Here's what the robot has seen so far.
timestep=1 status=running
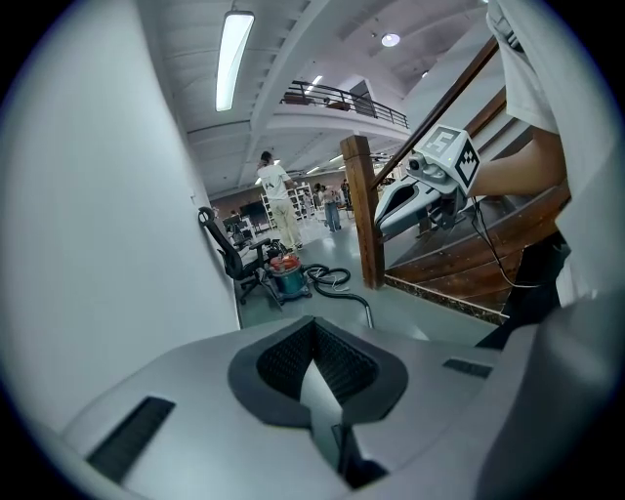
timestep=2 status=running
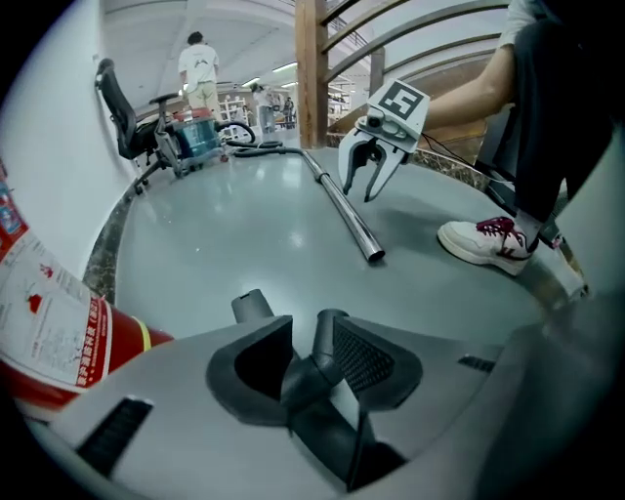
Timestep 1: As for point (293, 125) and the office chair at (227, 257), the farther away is point (293, 125).
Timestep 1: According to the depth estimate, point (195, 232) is 3.4 feet from the camera.
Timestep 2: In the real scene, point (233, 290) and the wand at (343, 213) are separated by 0.9 feet, point to point.
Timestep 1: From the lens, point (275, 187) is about 8.1 feet away.
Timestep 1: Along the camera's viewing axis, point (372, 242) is 3.8 feet out.
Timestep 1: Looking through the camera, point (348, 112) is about 9.5 feet away.
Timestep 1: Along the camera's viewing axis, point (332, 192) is 13.8 feet out.
